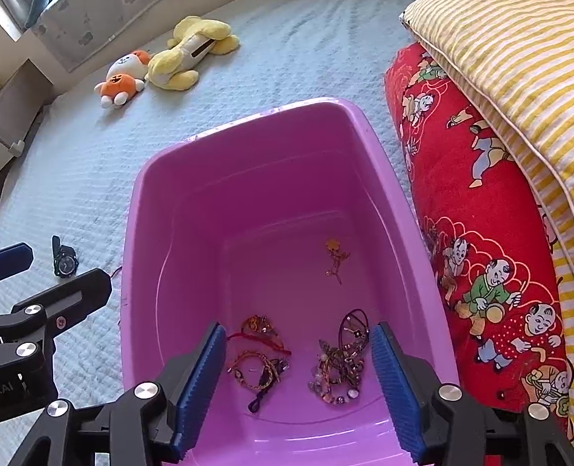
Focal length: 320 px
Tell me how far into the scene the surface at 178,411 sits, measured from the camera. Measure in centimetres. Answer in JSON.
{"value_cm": 7.0}

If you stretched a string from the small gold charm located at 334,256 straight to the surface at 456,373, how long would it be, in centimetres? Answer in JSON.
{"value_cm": 26.3}

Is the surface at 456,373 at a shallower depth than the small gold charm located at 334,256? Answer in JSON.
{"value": true}

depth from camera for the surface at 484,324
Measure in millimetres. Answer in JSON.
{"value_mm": 188}

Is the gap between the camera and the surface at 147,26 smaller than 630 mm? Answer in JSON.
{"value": false}

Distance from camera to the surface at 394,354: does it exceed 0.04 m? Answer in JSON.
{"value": true}

